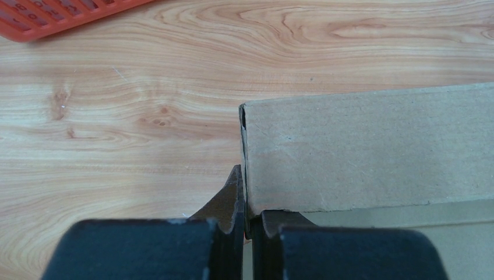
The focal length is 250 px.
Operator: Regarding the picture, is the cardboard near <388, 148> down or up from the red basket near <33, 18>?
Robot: Down
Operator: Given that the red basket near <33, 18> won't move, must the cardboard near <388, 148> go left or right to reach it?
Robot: Left
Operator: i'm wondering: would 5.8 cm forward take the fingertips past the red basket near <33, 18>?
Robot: No
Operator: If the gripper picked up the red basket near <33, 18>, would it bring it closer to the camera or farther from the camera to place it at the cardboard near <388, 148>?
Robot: Closer
